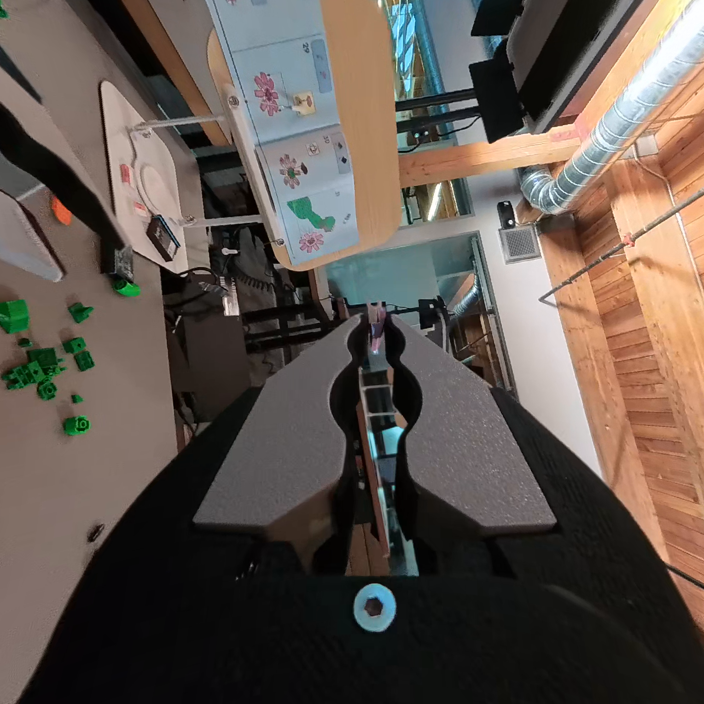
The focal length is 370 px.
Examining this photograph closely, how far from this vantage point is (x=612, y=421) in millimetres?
3617

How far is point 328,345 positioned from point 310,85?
1.679ft

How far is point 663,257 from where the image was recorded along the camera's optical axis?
8.519 feet

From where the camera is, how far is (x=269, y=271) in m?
4.147

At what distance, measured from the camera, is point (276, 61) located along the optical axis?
46.0 centimetres

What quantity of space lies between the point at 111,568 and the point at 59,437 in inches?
13.74

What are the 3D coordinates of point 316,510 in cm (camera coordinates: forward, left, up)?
(6.9, 0.6, -2.9)

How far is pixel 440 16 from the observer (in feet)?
14.596

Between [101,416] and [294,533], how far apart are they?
40.1 centimetres

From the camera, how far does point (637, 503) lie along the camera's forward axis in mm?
3489

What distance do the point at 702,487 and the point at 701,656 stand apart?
3.473 meters

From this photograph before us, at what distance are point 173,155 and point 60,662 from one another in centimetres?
76.6

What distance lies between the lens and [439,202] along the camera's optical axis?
4.612 m

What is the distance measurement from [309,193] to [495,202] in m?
4.206

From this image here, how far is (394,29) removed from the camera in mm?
4928

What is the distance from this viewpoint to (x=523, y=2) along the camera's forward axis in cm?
63.0

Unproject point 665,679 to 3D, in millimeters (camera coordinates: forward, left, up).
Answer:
(42, -38, -39)

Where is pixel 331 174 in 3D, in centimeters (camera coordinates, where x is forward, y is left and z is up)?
(54.8, 2.7, 26.2)
